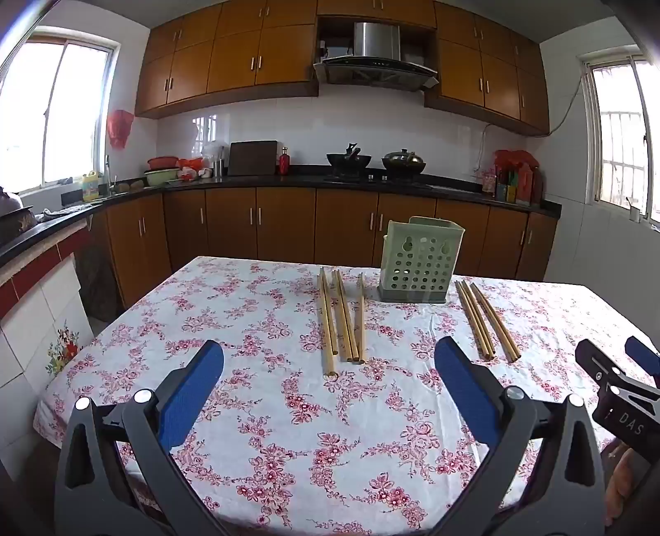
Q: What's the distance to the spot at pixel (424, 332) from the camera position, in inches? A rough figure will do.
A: Around 14in.
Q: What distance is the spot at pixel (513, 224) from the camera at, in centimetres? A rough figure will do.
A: Roughly 147cm.
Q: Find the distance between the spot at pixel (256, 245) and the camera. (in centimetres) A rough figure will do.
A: Looks like 164cm.
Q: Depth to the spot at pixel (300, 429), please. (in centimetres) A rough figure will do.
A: 20cm or so.
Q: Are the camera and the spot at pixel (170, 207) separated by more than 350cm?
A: no
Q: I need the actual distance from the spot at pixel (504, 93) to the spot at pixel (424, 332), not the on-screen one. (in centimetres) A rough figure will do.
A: I'd say 213cm.
